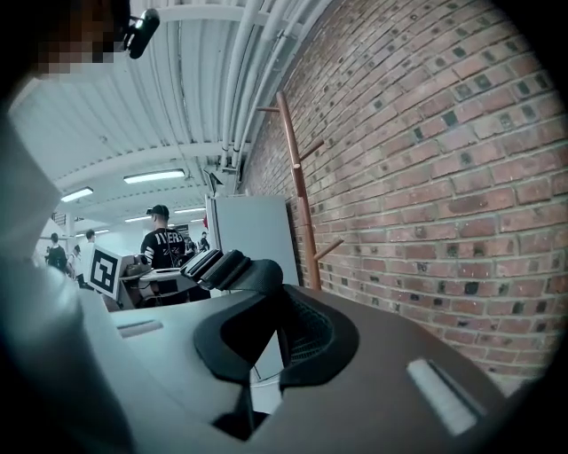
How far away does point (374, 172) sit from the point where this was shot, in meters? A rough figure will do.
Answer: about 0.4 m
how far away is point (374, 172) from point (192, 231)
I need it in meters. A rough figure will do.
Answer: about 4.2 m
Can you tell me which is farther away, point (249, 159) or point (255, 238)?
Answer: point (249, 159)
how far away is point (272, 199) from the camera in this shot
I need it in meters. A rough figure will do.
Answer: about 0.9 m
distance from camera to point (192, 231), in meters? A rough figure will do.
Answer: about 3.4 m
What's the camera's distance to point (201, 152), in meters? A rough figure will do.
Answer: about 1.9 m
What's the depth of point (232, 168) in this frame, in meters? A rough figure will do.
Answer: about 2.3 m
